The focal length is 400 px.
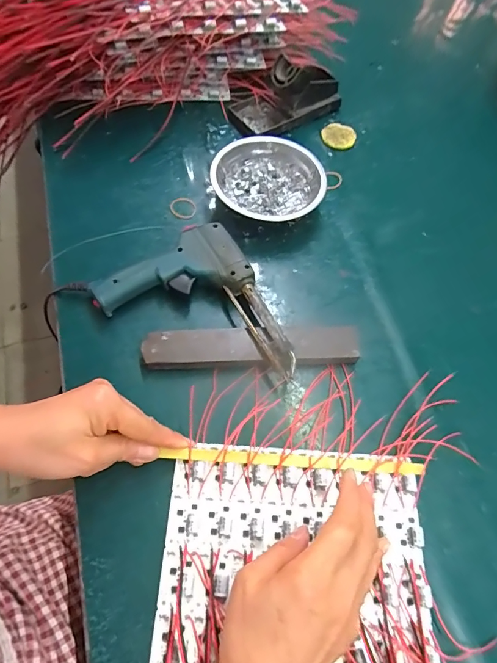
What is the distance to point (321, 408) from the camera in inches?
14.35

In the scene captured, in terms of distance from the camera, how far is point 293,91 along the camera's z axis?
51.0cm

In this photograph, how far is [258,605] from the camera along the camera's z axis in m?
0.242

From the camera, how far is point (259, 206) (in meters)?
0.463

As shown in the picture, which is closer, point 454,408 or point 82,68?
point 454,408

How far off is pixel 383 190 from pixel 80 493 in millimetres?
468

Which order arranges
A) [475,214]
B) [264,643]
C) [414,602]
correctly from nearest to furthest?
1. [264,643]
2. [414,602]
3. [475,214]

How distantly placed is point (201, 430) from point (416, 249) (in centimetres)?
31.6

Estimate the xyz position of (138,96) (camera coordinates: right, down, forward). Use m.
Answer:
(-0.152, -0.326, 0.549)

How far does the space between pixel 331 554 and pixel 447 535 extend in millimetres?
136

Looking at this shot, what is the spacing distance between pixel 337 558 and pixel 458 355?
24.5 cm

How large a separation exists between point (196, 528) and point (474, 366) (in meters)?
0.301

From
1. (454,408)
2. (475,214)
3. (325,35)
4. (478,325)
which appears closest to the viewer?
(454,408)

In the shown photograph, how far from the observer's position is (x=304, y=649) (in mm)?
234

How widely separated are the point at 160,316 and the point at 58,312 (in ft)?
0.328

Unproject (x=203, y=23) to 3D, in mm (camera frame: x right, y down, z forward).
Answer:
(-55, -371, 478)

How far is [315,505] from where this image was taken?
1.076 feet

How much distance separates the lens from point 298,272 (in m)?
0.434

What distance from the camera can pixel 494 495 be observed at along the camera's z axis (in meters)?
0.341

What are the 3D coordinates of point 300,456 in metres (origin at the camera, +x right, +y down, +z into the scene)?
(0.044, 0.106, 0.338)

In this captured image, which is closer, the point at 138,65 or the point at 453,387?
the point at 453,387

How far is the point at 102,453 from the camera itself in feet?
0.951

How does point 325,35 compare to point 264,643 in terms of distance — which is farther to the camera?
point 325,35
